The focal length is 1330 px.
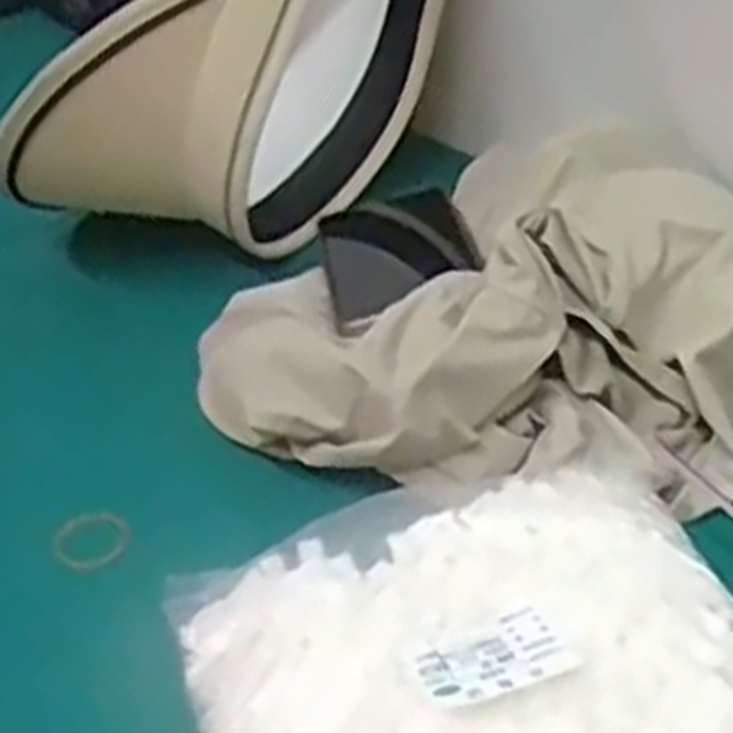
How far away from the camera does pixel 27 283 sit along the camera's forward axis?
0.787 meters

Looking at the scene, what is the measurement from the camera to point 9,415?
31.57 inches

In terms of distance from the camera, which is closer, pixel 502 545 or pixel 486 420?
pixel 502 545

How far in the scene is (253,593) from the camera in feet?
1.602

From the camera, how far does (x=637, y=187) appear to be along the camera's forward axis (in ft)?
1.941

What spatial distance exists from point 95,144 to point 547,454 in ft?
0.947

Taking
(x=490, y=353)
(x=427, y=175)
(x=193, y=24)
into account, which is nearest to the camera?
(x=490, y=353)

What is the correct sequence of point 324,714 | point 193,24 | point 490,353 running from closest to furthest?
point 324,714 < point 490,353 < point 193,24

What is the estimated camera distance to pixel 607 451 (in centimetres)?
54.3

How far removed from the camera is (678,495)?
542 mm

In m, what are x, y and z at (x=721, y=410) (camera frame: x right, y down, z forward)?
(0.148, 0.018, 0.548)

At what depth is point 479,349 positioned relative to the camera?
52.5 centimetres

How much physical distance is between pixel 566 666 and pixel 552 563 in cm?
6.2

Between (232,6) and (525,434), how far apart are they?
9.82 inches

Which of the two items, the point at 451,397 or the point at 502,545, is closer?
the point at 502,545

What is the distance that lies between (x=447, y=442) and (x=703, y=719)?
173 mm

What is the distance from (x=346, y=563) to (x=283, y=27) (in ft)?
0.871

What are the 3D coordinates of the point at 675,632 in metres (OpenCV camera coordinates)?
(0.104, 0.090, 0.441)

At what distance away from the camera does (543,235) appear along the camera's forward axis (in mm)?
551

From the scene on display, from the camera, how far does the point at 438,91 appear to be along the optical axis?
2.502 ft

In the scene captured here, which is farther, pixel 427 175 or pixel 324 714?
pixel 427 175

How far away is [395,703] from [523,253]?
0.200 meters

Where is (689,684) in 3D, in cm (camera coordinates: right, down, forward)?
(10.3, 10.1, 41.5)
